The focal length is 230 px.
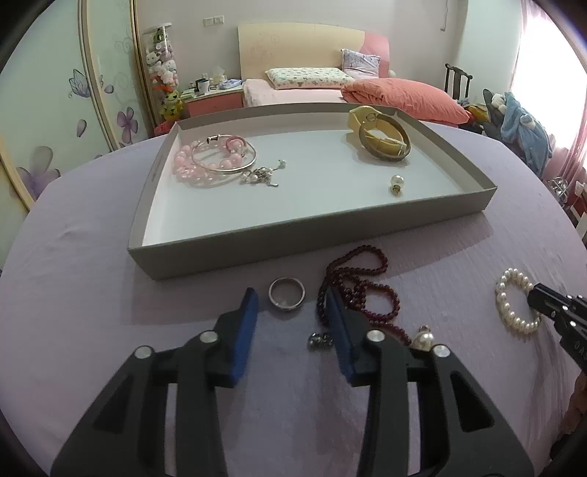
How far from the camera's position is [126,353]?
9.9 cm

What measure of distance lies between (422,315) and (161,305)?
0.17 meters

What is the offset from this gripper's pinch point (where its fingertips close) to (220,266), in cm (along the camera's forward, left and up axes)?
(0.7, 4.6, 1.8)

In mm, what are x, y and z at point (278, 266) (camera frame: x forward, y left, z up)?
(143, 9, -17)

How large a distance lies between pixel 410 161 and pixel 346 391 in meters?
0.25

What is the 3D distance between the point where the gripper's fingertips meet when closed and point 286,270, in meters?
0.02

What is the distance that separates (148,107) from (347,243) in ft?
7.32

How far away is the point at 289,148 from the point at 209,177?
0.311ft

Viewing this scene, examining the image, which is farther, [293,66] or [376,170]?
[293,66]

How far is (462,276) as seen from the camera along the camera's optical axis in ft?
0.45

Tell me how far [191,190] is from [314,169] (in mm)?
118

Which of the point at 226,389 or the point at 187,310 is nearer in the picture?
the point at 226,389

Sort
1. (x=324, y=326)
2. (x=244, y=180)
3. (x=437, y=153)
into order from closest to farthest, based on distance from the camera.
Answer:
(x=324, y=326) < (x=244, y=180) < (x=437, y=153)

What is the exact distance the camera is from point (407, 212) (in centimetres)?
14.1

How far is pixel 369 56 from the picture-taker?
1526 millimetres

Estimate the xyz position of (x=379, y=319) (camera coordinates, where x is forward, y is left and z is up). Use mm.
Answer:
(119, -51, -47)

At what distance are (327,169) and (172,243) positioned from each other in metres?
0.16

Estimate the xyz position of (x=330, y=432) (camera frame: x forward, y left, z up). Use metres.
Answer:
(0.081, -0.019, -0.097)

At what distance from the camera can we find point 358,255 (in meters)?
0.15

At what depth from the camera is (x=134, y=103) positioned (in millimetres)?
1196

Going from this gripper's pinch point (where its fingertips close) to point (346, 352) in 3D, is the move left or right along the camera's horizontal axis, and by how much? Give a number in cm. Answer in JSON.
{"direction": "right", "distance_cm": 1.9}

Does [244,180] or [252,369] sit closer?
[252,369]

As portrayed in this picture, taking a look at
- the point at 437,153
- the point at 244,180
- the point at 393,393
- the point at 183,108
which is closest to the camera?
the point at 393,393

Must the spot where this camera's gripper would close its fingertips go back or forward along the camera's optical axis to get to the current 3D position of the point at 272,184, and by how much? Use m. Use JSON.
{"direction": "forward", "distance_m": 0.061}

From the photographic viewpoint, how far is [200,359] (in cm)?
6.1

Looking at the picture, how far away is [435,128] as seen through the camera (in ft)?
1.11

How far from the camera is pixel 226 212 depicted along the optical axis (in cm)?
17.1
